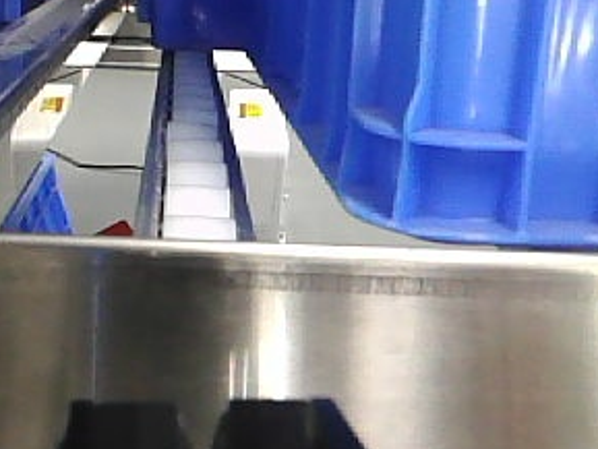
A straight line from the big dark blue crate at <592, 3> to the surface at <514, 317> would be 9.1 centimetres long.
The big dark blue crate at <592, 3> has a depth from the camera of 26.2 centimetres.
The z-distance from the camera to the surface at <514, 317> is 21.7 centimetres.
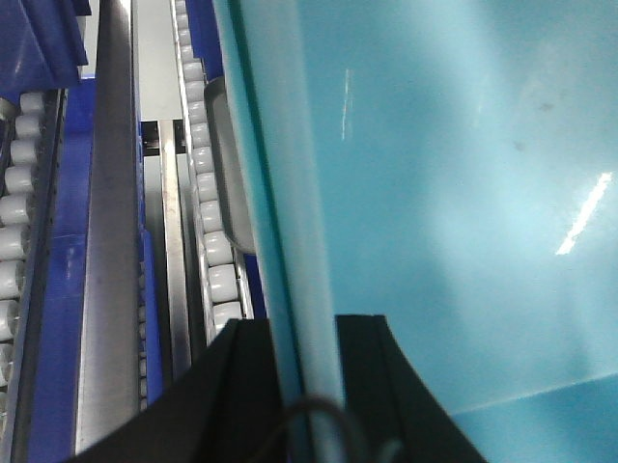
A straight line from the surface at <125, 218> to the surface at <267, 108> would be 33.5 centimetres long.
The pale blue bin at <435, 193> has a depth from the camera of 19.7 centimetres.
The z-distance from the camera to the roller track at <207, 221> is 46.7 centimetres.
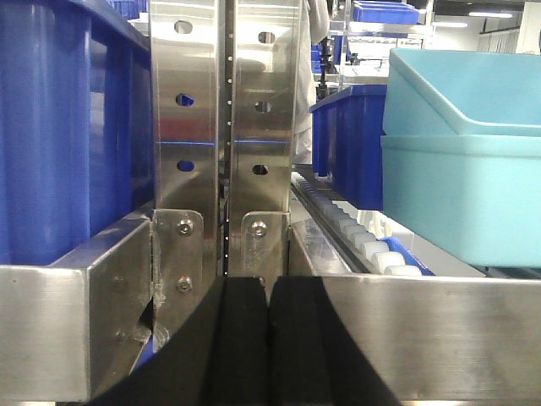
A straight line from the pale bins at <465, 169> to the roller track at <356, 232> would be 16.4 centimetres long.
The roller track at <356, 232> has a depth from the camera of 47.8 centimetres.
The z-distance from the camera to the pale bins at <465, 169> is 33.8 centimetres.
